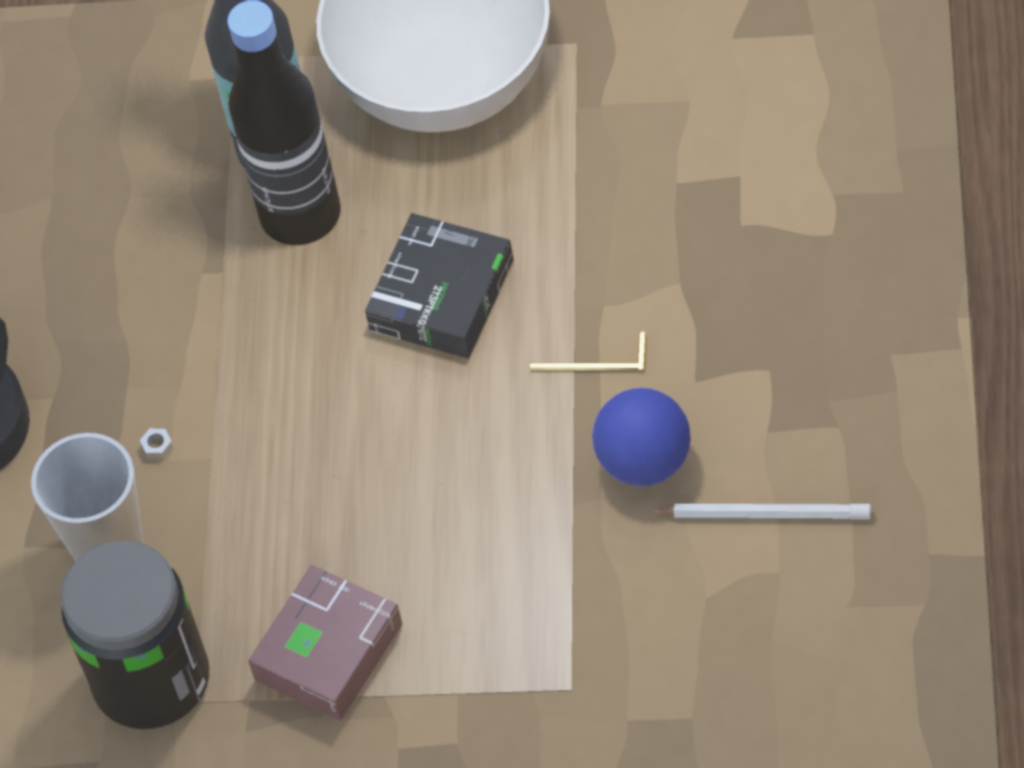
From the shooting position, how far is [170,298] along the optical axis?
2.88 metres

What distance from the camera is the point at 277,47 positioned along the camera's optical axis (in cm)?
272.9

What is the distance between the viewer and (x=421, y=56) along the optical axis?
2960 millimetres

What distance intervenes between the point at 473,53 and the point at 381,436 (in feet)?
1.07

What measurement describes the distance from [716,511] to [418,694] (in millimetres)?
238

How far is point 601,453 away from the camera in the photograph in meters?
2.72

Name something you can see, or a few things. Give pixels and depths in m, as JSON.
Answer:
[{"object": "box", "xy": [439, 285], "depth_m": 2.824}, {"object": "jar", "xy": [134, 635], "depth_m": 2.589}]

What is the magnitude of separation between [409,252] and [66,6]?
37.2cm

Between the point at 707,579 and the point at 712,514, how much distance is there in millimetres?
47

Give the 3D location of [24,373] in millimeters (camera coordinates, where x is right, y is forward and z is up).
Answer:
(-345, 2855, 7)

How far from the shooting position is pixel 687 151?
114.09 inches

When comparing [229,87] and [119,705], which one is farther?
[229,87]

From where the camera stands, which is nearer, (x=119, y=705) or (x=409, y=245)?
(x=119, y=705)

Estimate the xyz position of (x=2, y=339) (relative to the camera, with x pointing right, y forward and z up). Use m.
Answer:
(-0.349, 2.759, 0.030)

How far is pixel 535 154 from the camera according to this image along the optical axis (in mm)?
2909

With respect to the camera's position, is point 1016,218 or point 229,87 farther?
point 1016,218

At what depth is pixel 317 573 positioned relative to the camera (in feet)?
8.89

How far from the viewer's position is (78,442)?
271.0cm
